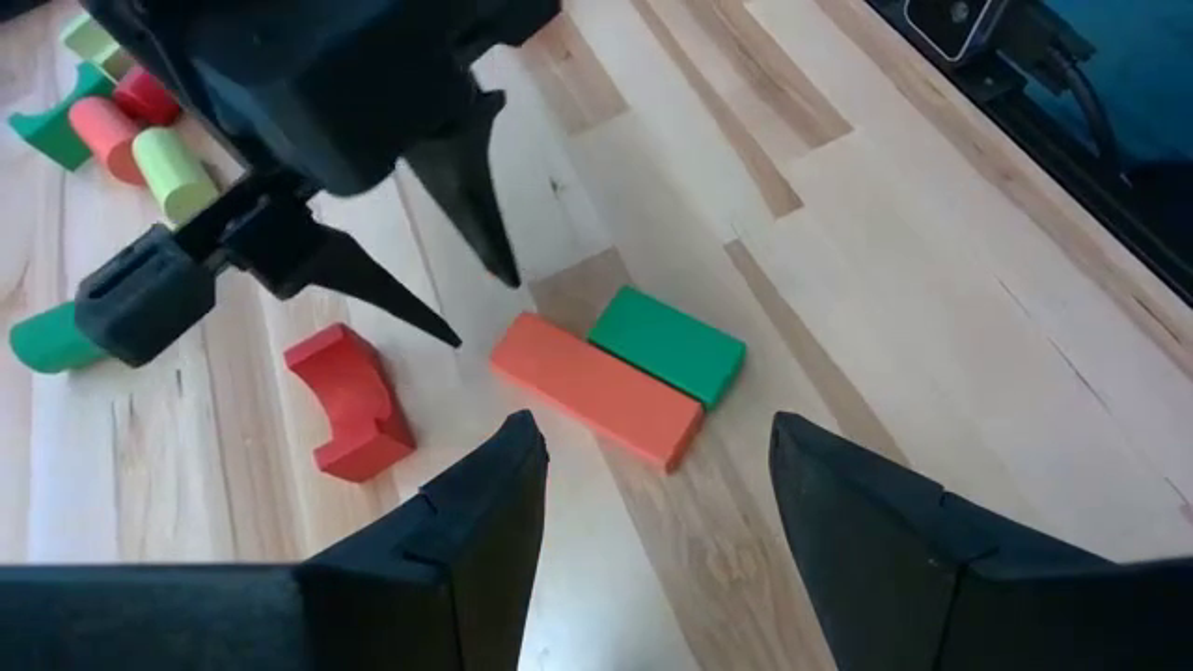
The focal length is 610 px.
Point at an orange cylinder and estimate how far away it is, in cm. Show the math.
Position in the image: (105, 129)
Opposite edges: (95, 155), (133, 122)
Size in pixels = √((133 − 95)² + (155 − 122)²) = 50 px
True size ≈ 2.8 cm
Distance from the camera = focal length × true size ÷ size in pixels = 610 × 2.8 ÷ 50 = 34.2 cm
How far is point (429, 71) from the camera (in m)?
0.141
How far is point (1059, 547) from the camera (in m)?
0.062
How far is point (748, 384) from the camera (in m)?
0.250
